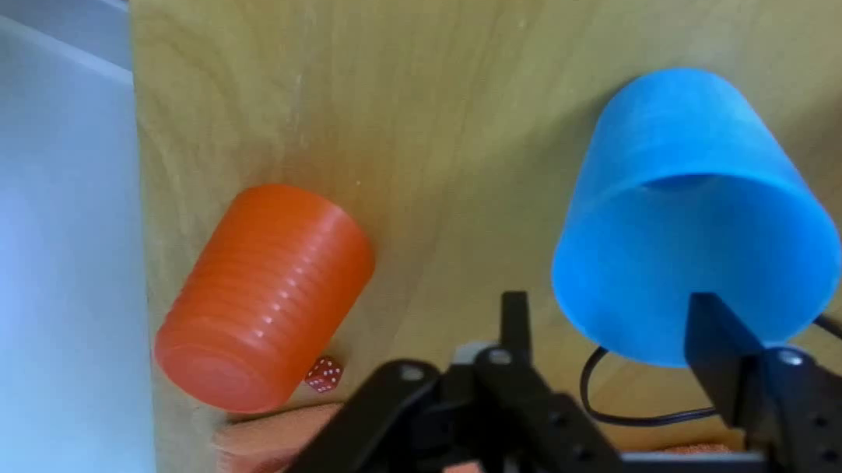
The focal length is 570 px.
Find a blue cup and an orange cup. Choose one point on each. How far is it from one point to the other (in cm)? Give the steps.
Blue cup: pixel (696, 215), depth ≈ 22.4 cm
Orange cup: pixel (282, 273), depth ≈ 24.0 cm
Offset across the image ≈ 17.0 cm
Depth offset = 24.0 - 22.4 = 1.6 cm
Distance = √(offset across the image² + depth offset²) = √(17.0² + 1.6²) = 17.1 cm
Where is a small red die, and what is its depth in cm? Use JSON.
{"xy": [323, 378], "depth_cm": 36.1}
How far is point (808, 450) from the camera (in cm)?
8.9
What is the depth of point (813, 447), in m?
0.09
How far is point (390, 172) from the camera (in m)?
0.26
